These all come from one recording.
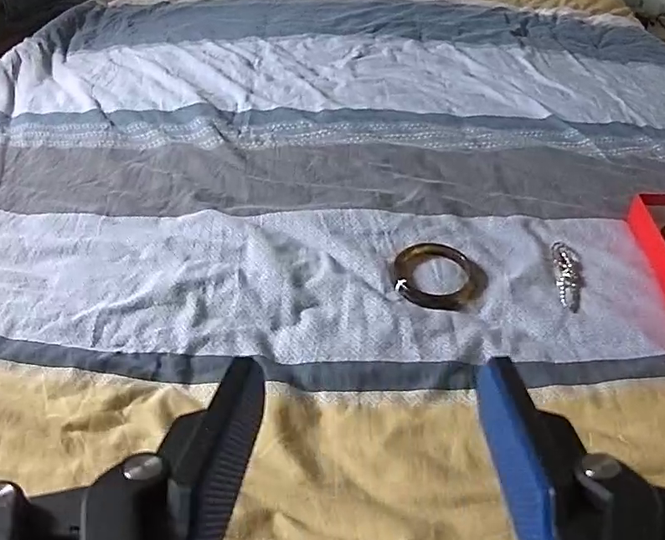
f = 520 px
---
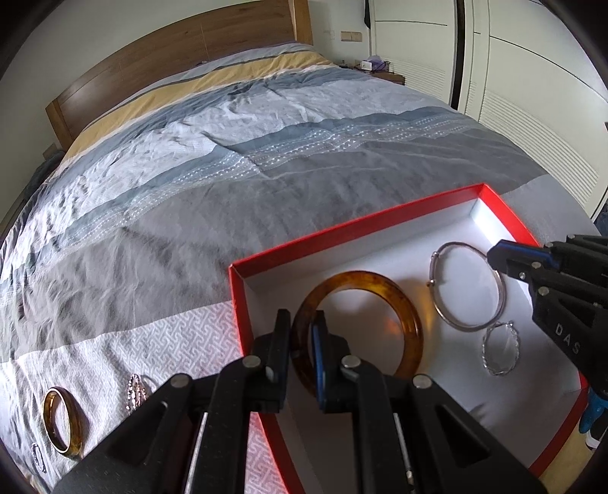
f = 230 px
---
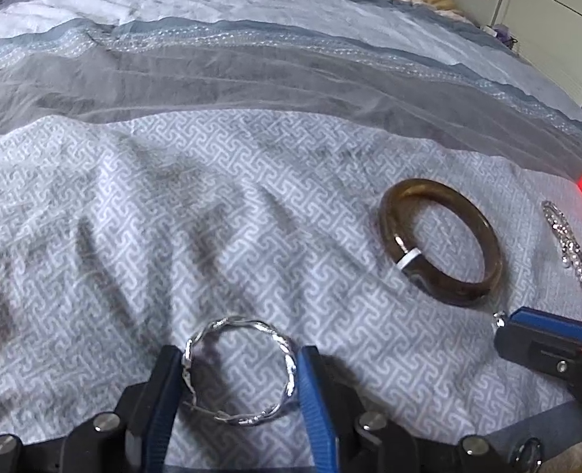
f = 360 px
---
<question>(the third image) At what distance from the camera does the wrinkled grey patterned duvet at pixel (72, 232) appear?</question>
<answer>Depth: 12.3 centimetres.</answer>
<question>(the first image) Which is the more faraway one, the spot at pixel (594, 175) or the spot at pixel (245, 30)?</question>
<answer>It would be the spot at pixel (245, 30).</answer>
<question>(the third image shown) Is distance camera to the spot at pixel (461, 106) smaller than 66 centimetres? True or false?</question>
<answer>true</answer>
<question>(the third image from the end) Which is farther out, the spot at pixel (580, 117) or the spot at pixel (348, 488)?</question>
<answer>Probably the spot at pixel (580, 117).</answer>
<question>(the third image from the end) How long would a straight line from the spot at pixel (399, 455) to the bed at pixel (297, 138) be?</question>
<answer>Roughly 43.2 centimetres in a straight line.</answer>
